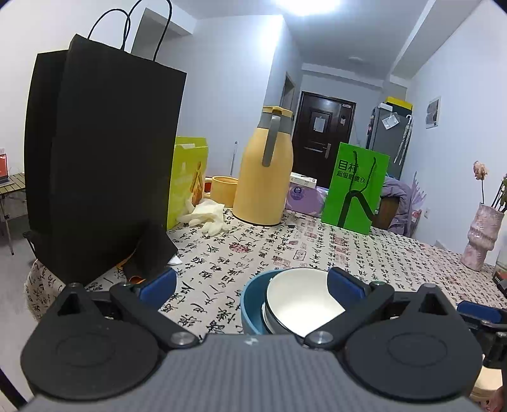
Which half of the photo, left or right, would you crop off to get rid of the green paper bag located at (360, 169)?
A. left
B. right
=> B
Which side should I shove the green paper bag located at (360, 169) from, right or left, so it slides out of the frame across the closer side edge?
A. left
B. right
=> A
